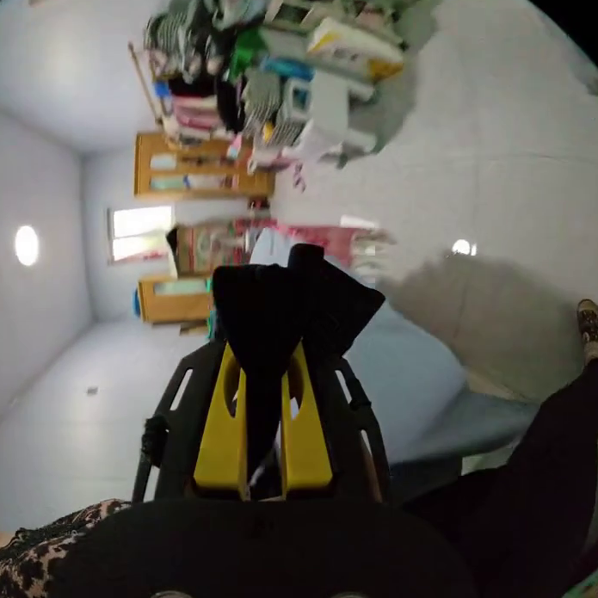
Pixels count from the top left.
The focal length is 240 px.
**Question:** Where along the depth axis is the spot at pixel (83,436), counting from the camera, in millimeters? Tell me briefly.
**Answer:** Seen from the camera, the spot at pixel (83,436) lies at a depth of 1385 millimeters.

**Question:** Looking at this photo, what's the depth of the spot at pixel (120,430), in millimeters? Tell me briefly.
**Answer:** Relative to the camera, the spot at pixel (120,430) sits at a depth of 1595 millimeters.

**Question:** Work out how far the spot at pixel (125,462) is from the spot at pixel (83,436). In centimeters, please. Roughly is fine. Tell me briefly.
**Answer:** The spot at pixel (125,462) and the spot at pixel (83,436) are 60 centimeters apart.

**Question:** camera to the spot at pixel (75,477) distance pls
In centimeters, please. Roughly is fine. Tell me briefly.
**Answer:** In this image, the depth of the spot at pixel (75,477) is roughly 97 centimeters.

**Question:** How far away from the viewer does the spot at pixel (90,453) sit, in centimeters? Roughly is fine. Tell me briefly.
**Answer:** The z-distance from the camera to the spot at pixel (90,453) is 125 centimeters.

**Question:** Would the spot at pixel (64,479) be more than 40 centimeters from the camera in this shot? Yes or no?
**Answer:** yes

